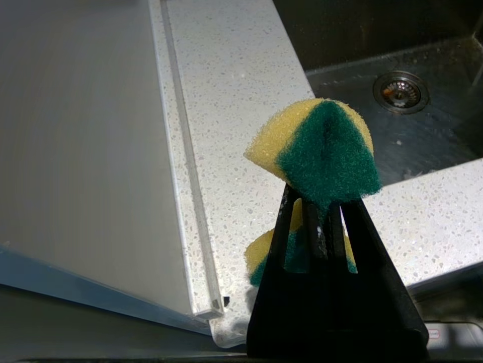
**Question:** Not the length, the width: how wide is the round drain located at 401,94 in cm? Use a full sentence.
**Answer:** A gripper closing on the round drain located at 401,94 needs an opening of about 11.7 cm.

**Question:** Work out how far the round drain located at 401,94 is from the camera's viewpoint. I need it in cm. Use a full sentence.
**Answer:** The estimated depth of the round drain located at 401,94 from the camera is 69.7 cm.

